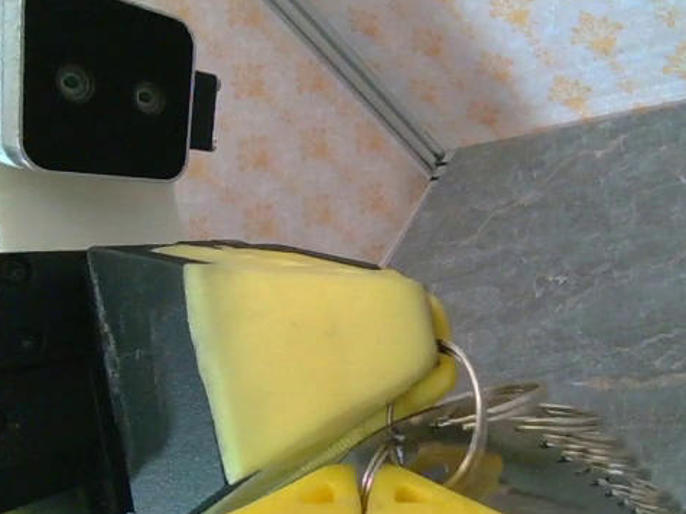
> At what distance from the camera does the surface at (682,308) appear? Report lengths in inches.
16.4 in
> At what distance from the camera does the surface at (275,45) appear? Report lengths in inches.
31.1 in
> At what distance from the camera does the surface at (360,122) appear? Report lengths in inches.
33.9 in
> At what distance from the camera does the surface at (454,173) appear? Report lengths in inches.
31.7 in
